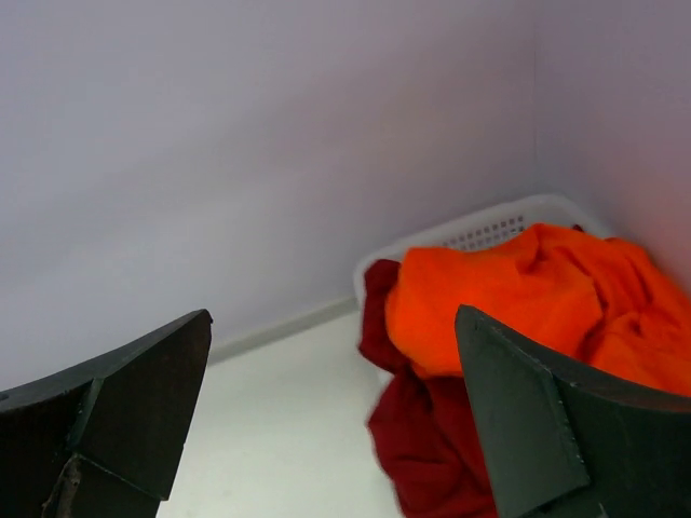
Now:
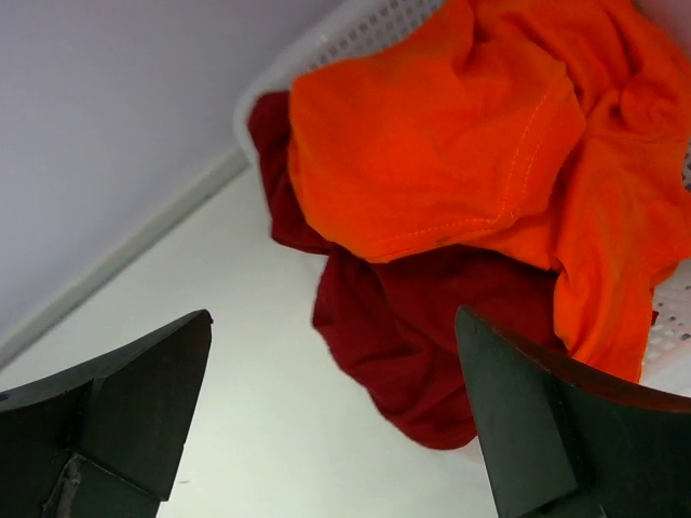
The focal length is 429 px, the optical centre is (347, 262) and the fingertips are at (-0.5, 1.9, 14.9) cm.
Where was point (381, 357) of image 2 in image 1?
[417, 460]
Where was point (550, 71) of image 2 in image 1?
[579, 279]
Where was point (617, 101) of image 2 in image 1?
[636, 319]
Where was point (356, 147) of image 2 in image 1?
[439, 294]
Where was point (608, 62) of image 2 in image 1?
[631, 292]
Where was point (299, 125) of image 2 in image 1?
[405, 273]
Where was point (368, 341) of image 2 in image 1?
[409, 444]
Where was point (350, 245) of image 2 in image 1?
[417, 356]
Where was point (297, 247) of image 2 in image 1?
[374, 362]
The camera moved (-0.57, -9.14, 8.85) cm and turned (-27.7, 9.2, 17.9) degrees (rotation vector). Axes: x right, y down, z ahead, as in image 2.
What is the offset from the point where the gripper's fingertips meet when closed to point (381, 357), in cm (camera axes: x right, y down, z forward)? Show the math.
Same point in image 1: (417, 460)
Lens distortion: small
Corrected for the turn = (417, 460) rotated by (27.7, -9.2, -17.9) degrees = (365, 224)
Disparity in y = 224 − 357 = -133 px
Pixels from centre = 224 − 262 = -38 px
Depth = (focal length × move down − pixels from centre × move ahead) ÷ disparity = (429 × (-9.14) − (-38) × 8.85) ÷ (-133) = (-3921.06 − (-336.3)) ÷ (-133) = -3584.76 ÷ (-133) = 27.0 cm
Right of the camera = (x − centre x) × depth ÷ focal length = (381 − 347) × 27.0 ÷ 429 = 2.1 cm
Down from the camera = (y − centre y) × depth ÷ focal length = (357 − 262) × 27.0 ÷ 429 = 6.0 cm
From the fingertips = (right, down, depth) − fingertips = (2.1, 6.0, 27.0) − (-0.5, 1.9, 14.9) = (2.6, 4.1, 12.1) cm
If I closed now, would that point be between the fingertips? no
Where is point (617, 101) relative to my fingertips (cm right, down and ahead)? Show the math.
Same point in image 1: (636, 319)
Lens distortion: small
Corrected for the turn = (636, 319) rotated by (27.7, -9.2, -17.9) degrees = (539, 27)
Disparity in x = 539 − 617 = -78 px
Pixels from centre = 539 − 347 = 192 px
Depth = (focal length × move right − pixels from centre × move ahead) ÷ disparity = (429 × (-0.57) − 192 × 8.85) ÷ (-78) = (-244.53 − 1699.2) ÷ (-78) = -1943.73 ÷ (-78) = 24.9 cm
Right of the camera ≈ 15.9 cm
Down from the camera ≈ -9.5 cm
From the fingertips = (right, down, depth) − fingertips = (15.9, -9.5, 24.9) − (-0.5, 1.9, 14.9) = (16.4, -11.4, 10.0) cm
If I closed now, would that point be between the fingertips? no
